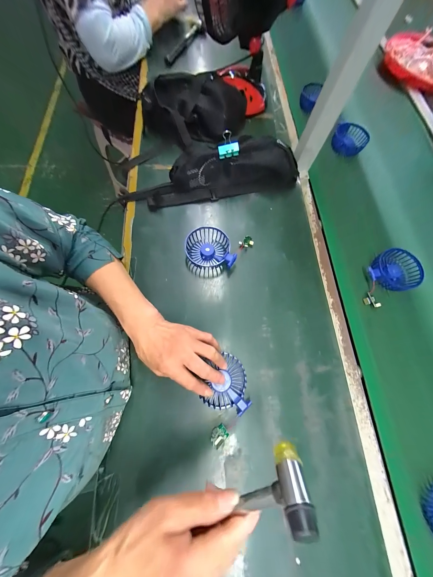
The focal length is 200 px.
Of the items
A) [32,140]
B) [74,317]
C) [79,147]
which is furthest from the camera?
[79,147]

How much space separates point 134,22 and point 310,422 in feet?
3.622

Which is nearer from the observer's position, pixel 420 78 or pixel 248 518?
pixel 248 518

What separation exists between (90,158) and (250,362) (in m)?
1.415

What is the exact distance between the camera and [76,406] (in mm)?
232

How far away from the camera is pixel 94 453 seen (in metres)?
0.257

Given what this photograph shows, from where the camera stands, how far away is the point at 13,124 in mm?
922

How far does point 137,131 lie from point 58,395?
0.739 meters

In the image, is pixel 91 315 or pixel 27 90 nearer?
pixel 91 315

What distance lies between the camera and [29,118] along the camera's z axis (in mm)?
909

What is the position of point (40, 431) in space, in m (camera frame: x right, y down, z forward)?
(-0.173, 0.141, 0.198)

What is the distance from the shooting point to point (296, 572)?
27.3 cm

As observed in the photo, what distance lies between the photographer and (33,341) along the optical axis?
0.199 m

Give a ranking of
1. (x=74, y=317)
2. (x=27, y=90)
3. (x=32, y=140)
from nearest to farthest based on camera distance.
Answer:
(x=74, y=317) < (x=27, y=90) < (x=32, y=140)

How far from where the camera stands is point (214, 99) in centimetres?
51.0

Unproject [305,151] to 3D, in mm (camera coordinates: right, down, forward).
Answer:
(201, -311, 458)

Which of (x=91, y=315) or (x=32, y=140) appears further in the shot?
(x=32, y=140)

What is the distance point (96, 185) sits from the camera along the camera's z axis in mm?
1298

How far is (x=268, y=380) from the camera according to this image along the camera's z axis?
0.351 meters

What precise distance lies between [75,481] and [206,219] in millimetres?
460

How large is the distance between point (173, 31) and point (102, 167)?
79.5 cm

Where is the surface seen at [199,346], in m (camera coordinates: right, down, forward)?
(-0.025, 0.084, 0.295)

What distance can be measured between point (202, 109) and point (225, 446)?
716 millimetres
